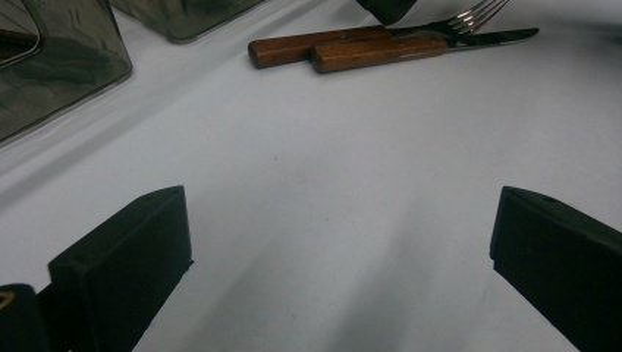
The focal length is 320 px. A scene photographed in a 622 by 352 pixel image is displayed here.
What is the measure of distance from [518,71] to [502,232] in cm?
19.1

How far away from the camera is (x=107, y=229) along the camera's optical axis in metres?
0.065

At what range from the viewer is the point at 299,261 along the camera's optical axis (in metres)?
0.123

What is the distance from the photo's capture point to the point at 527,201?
0.243 feet

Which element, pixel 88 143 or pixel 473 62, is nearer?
pixel 88 143

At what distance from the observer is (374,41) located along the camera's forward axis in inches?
7.95

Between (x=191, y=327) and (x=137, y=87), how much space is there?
130mm

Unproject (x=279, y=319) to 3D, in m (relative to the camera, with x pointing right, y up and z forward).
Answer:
(-0.010, -0.050, 0.110)

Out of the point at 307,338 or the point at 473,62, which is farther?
the point at 473,62

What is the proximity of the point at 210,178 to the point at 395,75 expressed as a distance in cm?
13.2

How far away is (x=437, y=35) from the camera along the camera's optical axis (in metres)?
0.218

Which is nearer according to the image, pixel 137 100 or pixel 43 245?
pixel 43 245

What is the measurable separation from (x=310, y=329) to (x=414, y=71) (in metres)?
0.169

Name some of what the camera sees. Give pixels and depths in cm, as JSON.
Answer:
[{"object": "knife", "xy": [377, 53], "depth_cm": 19.5}, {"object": "fork", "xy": [316, 46], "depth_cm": 19.0}]

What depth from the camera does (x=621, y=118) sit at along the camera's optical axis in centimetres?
20.1

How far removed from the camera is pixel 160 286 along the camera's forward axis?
0.073 metres

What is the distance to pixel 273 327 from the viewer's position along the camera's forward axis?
0.108 m

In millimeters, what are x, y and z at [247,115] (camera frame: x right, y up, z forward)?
(-33, 32, 166)
